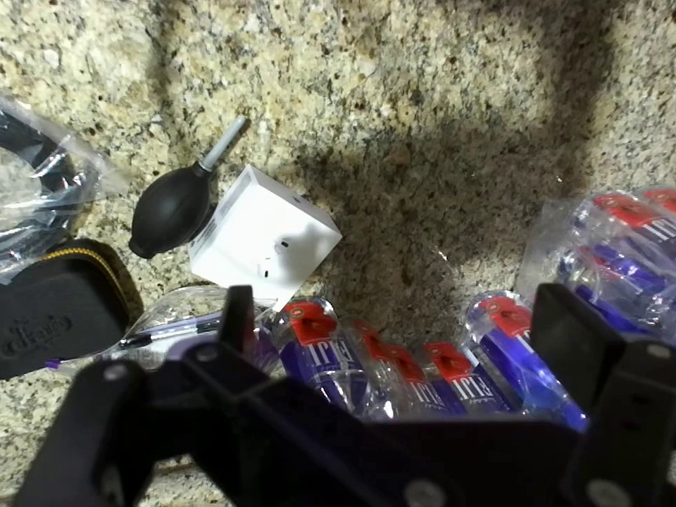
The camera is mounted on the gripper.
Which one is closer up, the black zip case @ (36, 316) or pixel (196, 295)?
That would be the black zip case @ (36, 316).
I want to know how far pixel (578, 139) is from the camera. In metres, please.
Depth: 0.571 metres.
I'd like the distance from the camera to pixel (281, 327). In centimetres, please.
It's about 53.5 centimetres away.
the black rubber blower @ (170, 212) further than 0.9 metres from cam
No
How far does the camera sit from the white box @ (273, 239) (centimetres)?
Depth: 45.3 centimetres.
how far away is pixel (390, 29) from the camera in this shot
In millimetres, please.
438 millimetres or so.
